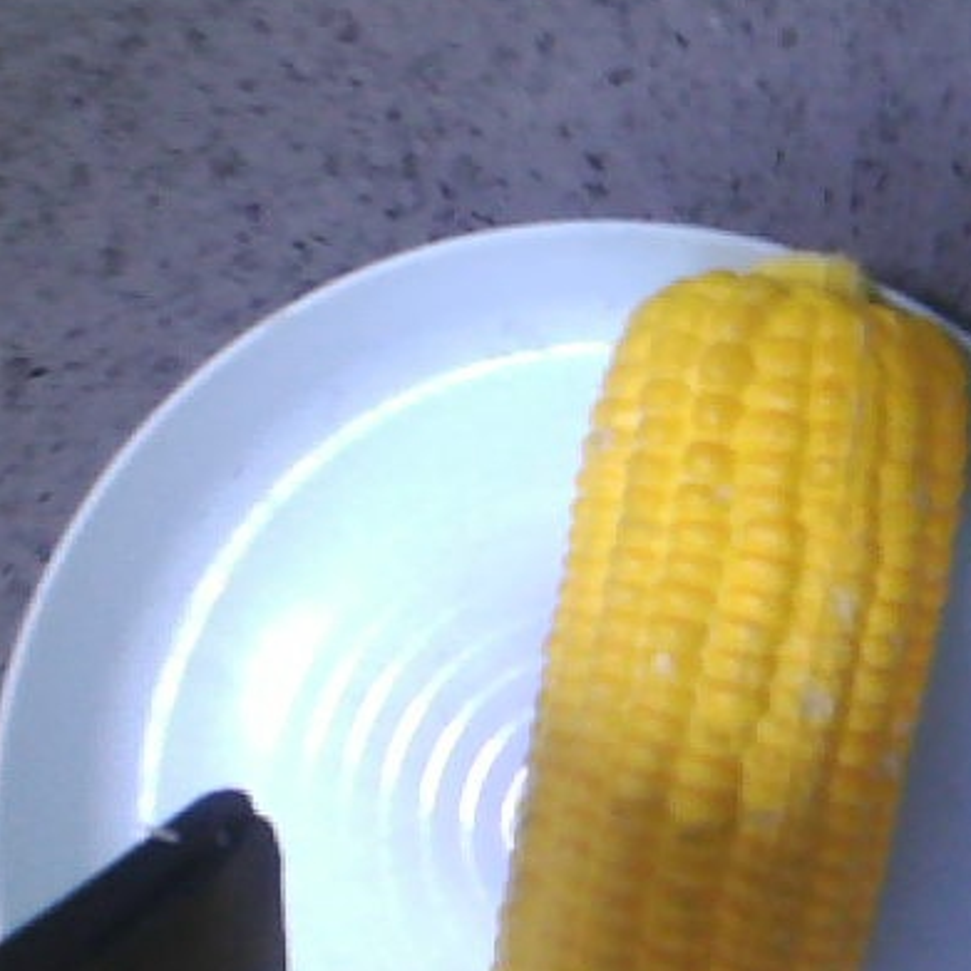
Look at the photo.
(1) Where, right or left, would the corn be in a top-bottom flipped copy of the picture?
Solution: Right.
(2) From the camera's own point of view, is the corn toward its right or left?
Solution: Right.
